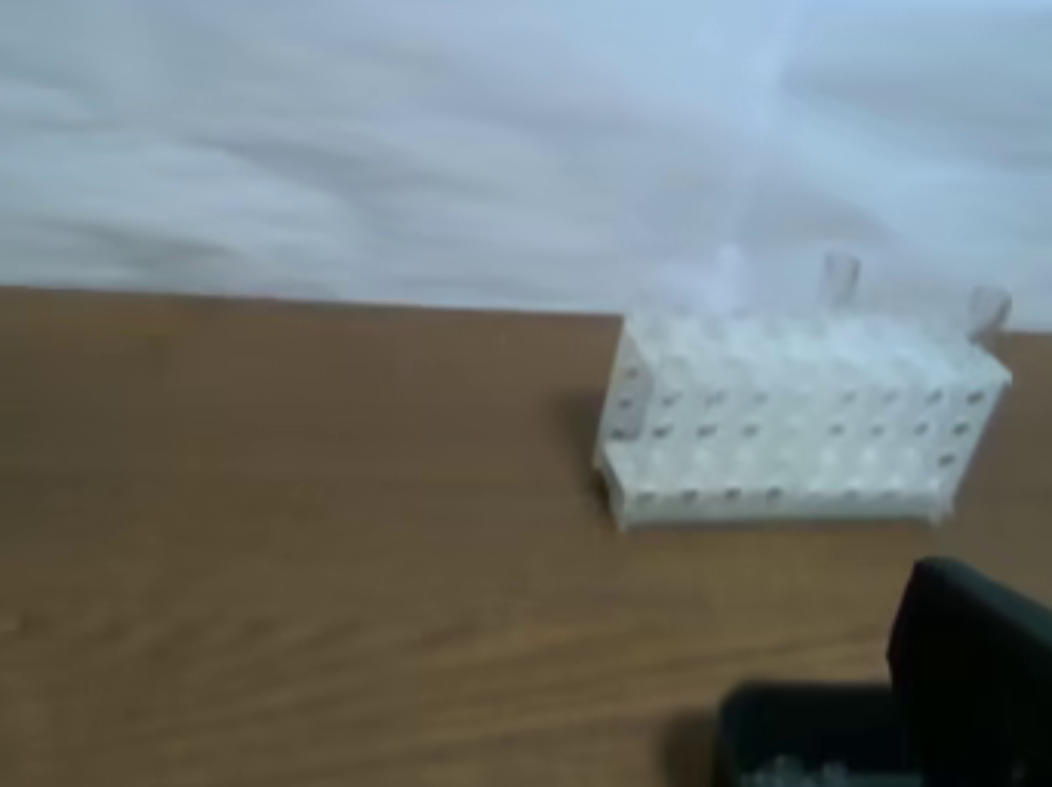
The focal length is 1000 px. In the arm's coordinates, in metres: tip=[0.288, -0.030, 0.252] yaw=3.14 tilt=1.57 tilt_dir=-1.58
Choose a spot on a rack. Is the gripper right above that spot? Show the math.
Rack: pixel (798, 419)
Going straight down, the gripper lands: below the image
Gap right in the image ≈ 0.197 m
Gap up in the image ≈ 0.320 m
Image right, in the arm's axes = (cos(yaw), sin(yaw)) = (cos(3.14), sin(3.14)) = (-1.000, 0.002)
Image up, in the arm's axes = (-sin(yaw), cos(yaw)) = (-0.002, -1.000)
Move = gap right × image right + gap up × image up = 0.197 × (-1.000, 0.002) + 0.320 × (-0.002, -1.000) = (-0.198, -0.320) m
Target = tip + move = (0.288, -0.030) + (-0.198, -0.320) = (0.090, -0.350) m
Distance to move = √((-0.198)² + (-0.320)²) = 0.376 m
Lined up (within 0.02 m)? 0.376 ≥ 0.02, so no
